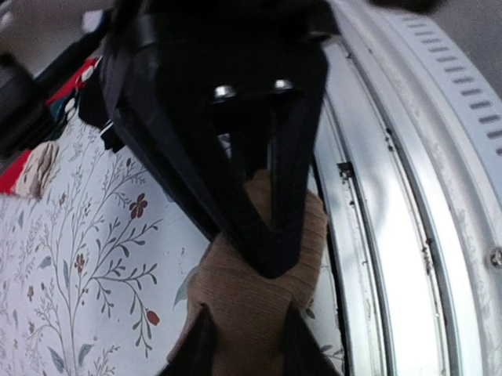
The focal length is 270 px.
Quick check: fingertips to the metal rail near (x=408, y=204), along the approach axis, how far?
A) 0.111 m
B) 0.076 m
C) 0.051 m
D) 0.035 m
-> D)
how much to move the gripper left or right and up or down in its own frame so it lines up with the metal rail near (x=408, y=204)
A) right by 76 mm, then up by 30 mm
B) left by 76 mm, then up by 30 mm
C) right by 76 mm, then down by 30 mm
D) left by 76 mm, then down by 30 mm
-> A)
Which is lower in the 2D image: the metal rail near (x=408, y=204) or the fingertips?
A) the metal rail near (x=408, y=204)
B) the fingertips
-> B)
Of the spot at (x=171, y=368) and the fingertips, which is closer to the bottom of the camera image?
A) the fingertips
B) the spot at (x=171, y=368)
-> B)
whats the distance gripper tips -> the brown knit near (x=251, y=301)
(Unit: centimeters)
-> 2.0 cm
